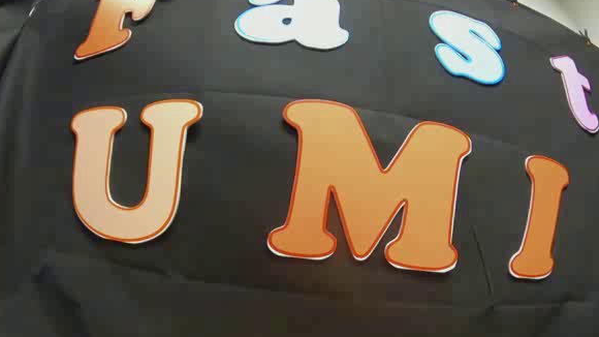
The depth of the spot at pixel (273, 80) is 64 centimeters.
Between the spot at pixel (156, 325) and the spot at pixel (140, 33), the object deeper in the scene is the spot at pixel (140, 33).
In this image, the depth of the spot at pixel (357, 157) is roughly 61 centimeters.
